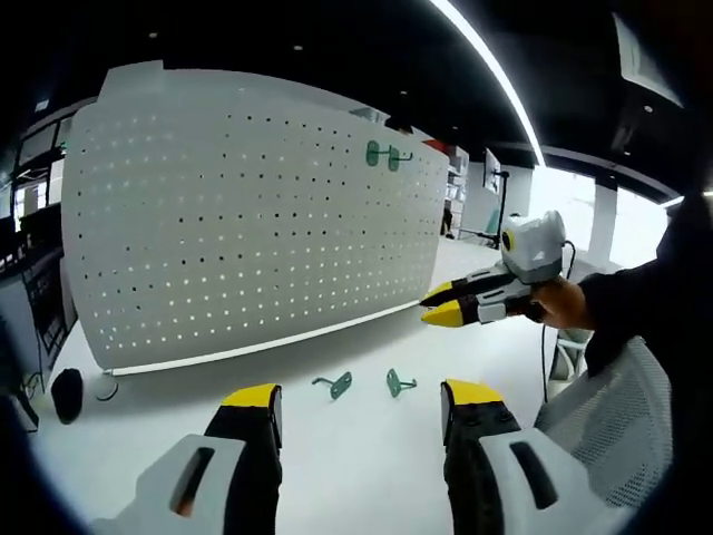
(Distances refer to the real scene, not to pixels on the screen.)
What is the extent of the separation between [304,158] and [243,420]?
30.9 cm

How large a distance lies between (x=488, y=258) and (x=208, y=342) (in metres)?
1.489

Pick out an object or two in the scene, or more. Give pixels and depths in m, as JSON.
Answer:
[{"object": "white pegboard", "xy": [246, 223], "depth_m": 0.272}, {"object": "white counter", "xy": [334, 456], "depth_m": 0.185}]

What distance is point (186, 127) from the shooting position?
0.586 ft

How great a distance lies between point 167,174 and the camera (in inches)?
7.32

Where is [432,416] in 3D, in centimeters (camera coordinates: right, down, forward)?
(9.1, 17.5, 24.4)

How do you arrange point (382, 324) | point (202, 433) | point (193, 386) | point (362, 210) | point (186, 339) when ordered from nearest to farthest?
point (202, 433)
point (193, 386)
point (186, 339)
point (362, 210)
point (382, 324)

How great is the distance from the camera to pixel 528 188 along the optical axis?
400.5cm

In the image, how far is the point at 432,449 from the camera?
0.196 meters

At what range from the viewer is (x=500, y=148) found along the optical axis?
398.8cm

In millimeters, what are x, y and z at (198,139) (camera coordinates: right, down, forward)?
(-187, -157, 195)

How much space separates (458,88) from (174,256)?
3650 millimetres

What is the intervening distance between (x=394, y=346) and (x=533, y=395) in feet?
0.849

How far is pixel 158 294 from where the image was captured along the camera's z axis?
21.7 centimetres

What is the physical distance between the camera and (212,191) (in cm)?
23.0

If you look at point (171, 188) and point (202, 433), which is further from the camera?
point (171, 188)

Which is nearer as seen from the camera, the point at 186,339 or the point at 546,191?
the point at 186,339

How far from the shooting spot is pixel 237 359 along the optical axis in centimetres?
30.4
